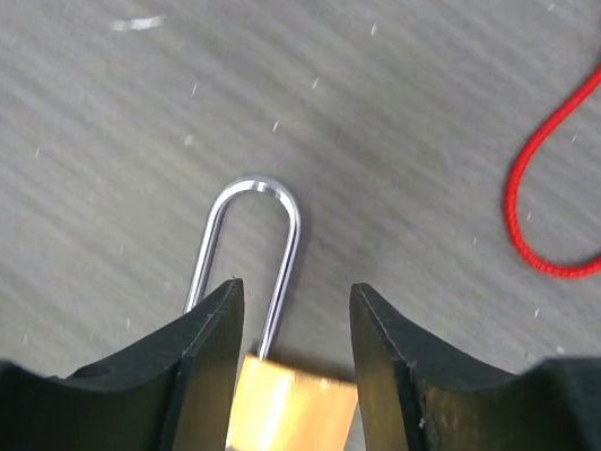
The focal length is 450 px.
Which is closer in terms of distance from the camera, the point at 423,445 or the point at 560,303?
the point at 423,445

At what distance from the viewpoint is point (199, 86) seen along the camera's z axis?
0.701 feet

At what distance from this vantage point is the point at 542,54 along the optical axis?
0.664 feet

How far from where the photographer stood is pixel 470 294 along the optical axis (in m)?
0.209

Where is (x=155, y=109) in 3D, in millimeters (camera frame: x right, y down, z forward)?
(-70, -56, 216)

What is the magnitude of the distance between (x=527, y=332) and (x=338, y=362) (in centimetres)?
9.1

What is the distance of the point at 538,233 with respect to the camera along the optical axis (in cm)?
20.6

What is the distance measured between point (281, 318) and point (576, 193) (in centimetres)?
15.0

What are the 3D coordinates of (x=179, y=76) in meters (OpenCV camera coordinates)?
(-0.058, -0.071, 0.214)

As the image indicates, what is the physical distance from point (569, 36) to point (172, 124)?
0.188 meters

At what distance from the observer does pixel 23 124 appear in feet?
0.724

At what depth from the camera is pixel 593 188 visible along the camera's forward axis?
0.203 meters

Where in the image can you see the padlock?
(292,408)

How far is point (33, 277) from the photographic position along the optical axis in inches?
8.82

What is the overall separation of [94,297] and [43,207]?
0.052m

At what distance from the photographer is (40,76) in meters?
0.219

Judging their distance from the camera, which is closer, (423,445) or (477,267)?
(423,445)
